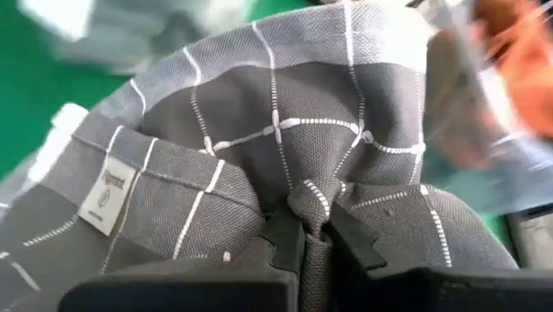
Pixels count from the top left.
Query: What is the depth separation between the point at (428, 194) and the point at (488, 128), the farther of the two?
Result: The point at (488, 128) sits deeper in the scene than the point at (428, 194), by 142 millimeters.
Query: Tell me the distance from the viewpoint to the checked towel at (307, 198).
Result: The z-distance from the camera to the checked towel at (307, 198) is 93 millimeters.
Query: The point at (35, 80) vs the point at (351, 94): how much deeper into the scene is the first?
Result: The point at (35, 80) sits deeper in the scene than the point at (351, 94), by 135 millimeters.
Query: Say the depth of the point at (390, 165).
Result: From the viewpoint of this photo, the point at (390, 165) is 105 millimeters away.
